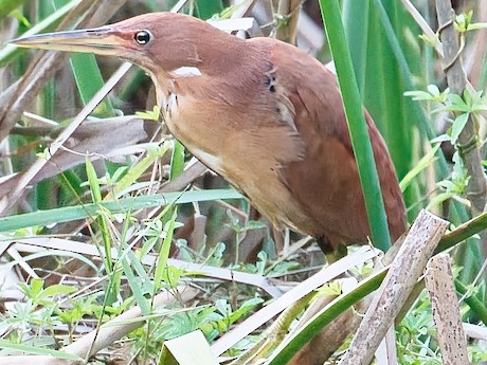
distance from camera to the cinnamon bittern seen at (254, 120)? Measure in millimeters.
1130
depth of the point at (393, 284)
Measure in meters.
0.891
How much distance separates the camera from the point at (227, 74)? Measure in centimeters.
111.1
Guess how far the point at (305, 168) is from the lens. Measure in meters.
1.131
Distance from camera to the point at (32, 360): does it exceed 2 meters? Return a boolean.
False
